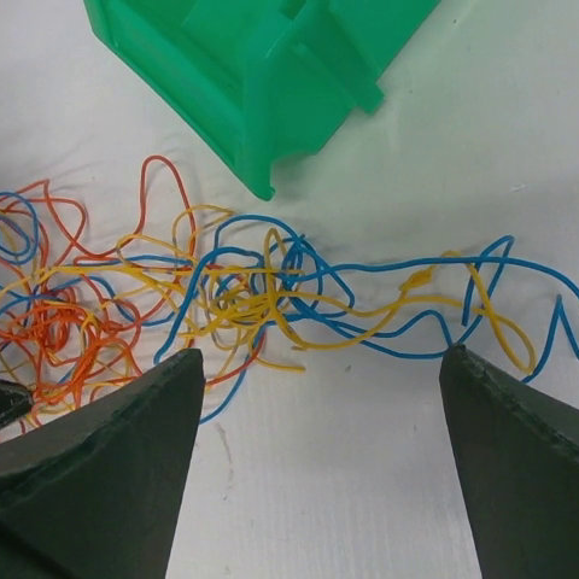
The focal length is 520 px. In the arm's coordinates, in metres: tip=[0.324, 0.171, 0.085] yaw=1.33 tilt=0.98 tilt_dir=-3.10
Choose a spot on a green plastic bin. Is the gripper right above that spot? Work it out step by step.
Green plastic bin: pixel (263, 66)
Spot straight below the gripper: (390, 345)
Offset right in the picture ≈ -0.014 m
Offset up in the picture ≈ 0.084 m
Picture right, in the arm's axes = (cos(yaw), sin(yaw)) = (cos(1.33), sin(1.33)) = (0.238, 0.971)
Picture up, in the arm's axes = (-sin(yaw), cos(yaw)) = (-0.971, 0.238)
Move = offset right × picture right + offset up × picture up = -0.014 × (0.238, 0.971) + 0.084 × (-0.971, 0.238) = (-0.085, 0.006) m
Target = tip + move = (0.324, 0.171) + (-0.085, 0.006) = (0.239, 0.177) m
Distance to move = √((-0.085)² + 0.006²) = 0.085 m
Lined up (within 0.02 m)? 0.085 ≥ 0.02, so no
